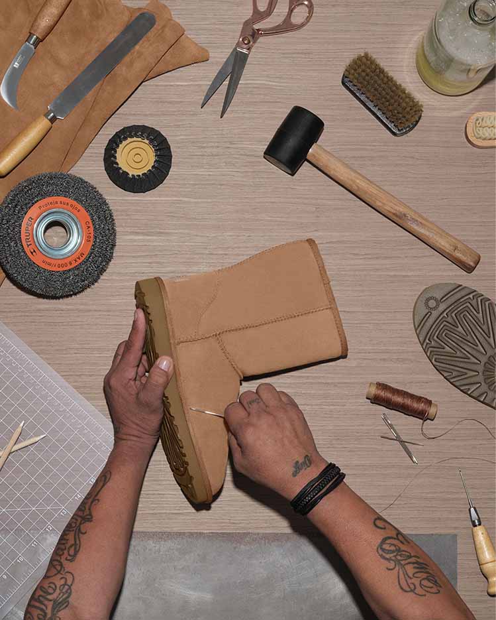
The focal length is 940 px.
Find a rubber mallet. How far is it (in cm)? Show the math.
Pixel: (385, 203)
Edges: (277, 129), (476, 264)
Size in pixels = sqrt((476 - 277)**2 + (264 - 129)**2) = 240 px
True size ~ 30.1 cm
Depth = focal length * true size / size in pixels = 940 * 30.1 / 240 = 117.9 cm
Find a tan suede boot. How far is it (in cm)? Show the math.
Pixel: (233, 345)
Edges: (163, 448), (308, 239)
Size in pixels = sqrt((308 - 163)**2 + (448 - 239)**2) = 254 px
True size ~ 30.5 cm
Depth = focal length * true size / size in pixels = 940 * 30.5 / 254 = 112.9 cm
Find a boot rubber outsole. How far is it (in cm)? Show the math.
Pixel: (172, 395)
Edges: (146, 280), (196, 502)
Size in pixels = sqrt((196 - 146)**2 + (502 - 280)**2) = 228 px
True size ~ 26.9 cm
Depth = focal length * true size / size in pixels = 940 * 26.9 / 228 = 110.9 cm
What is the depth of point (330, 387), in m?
1.19
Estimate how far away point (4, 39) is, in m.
1.15
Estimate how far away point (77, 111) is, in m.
1.16
